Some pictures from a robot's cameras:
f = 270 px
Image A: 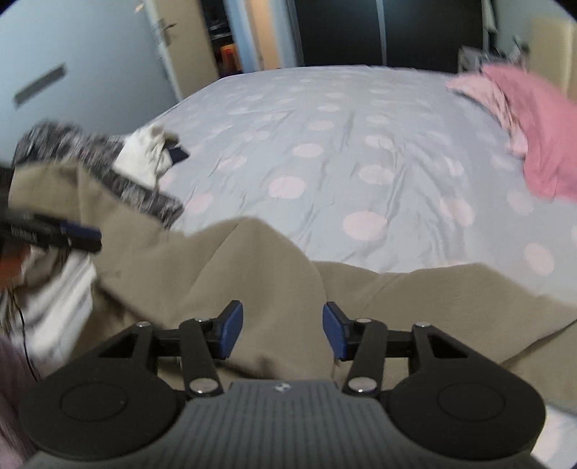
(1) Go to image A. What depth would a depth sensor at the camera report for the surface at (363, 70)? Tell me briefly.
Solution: 1.175 meters.
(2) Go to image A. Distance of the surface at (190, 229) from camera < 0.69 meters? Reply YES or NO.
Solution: YES
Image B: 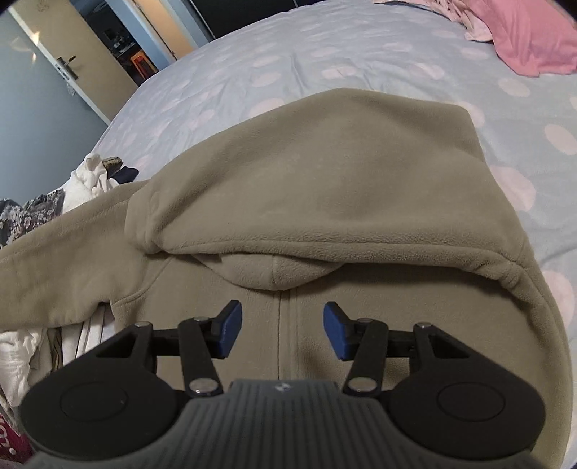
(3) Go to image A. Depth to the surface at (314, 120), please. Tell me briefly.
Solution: Maybe 0.732 meters.
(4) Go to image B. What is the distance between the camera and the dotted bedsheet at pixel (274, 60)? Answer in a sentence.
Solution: The dotted bedsheet at pixel (274, 60) sits about 0.618 meters away.
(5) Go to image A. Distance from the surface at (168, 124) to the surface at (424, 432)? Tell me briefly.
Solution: About 1.205 meters.
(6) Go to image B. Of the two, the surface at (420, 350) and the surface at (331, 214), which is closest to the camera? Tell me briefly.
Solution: The surface at (420, 350), by the look of it.
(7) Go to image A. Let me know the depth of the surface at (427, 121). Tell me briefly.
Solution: 0.666 meters or so.
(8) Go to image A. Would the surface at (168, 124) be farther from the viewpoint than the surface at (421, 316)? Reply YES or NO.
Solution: YES
